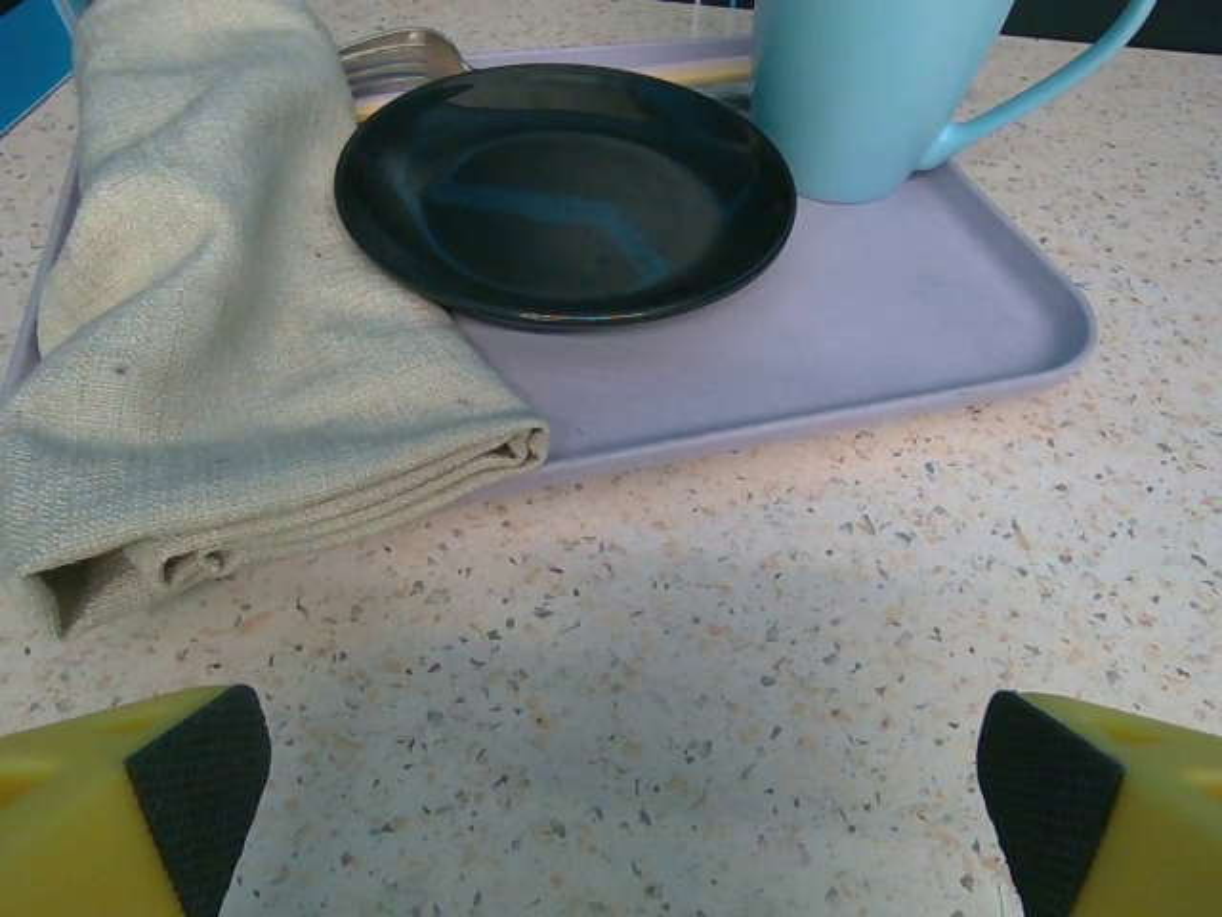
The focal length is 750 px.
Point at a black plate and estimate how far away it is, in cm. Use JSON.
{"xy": [566, 186], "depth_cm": 26.0}
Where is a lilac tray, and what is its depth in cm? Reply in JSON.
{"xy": [917, 325], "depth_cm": 23.9}
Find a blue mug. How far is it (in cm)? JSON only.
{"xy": [869, 86], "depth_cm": 24.4}
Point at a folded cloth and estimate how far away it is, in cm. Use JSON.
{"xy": [230, 325], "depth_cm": 17.9}
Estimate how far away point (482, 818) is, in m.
0.146
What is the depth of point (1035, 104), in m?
0.240
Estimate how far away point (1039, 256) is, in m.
0.251
